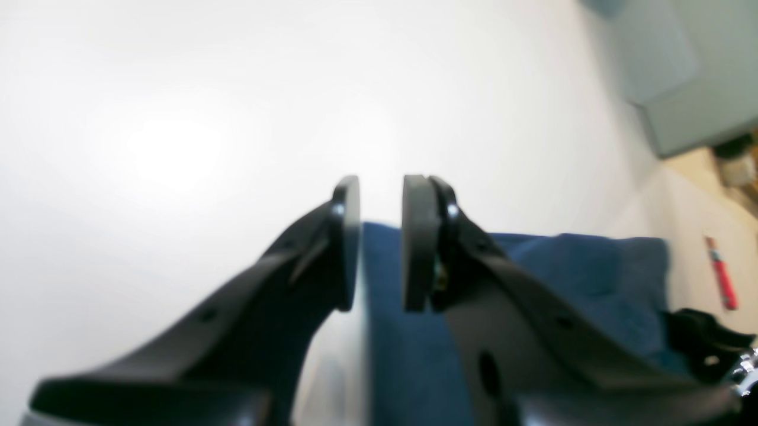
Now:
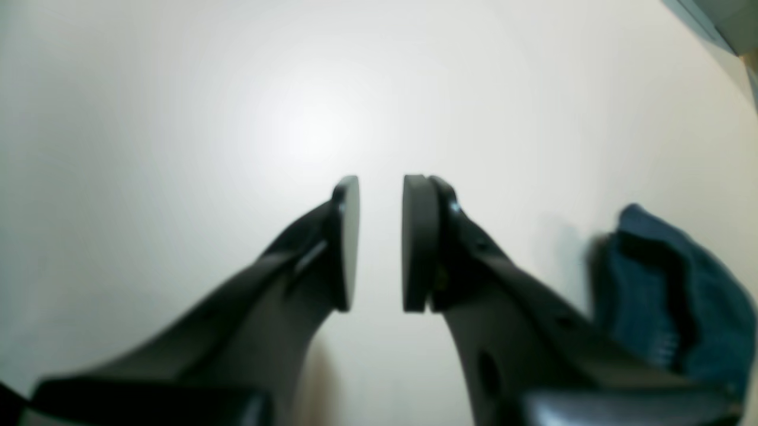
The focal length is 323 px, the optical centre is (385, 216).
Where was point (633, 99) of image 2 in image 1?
[431, 20]
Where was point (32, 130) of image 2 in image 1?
out of view
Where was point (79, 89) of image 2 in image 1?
out of view
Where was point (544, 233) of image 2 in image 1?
hidden
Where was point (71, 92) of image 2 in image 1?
out of view
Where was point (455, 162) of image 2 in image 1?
[157, 167]
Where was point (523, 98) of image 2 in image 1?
[271, 44]
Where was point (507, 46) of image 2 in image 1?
out of view
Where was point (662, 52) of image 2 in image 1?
out of view
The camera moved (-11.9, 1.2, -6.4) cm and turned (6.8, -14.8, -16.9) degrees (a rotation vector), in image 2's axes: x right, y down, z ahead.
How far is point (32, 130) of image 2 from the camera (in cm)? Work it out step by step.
In image 1: out of view, so can't triangulate
Estimated depth ≈ 16.6 cm
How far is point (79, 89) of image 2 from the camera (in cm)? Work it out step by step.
In image 1: out of view, so can't triangulate
Estimated depth ≈ 18.0 cm
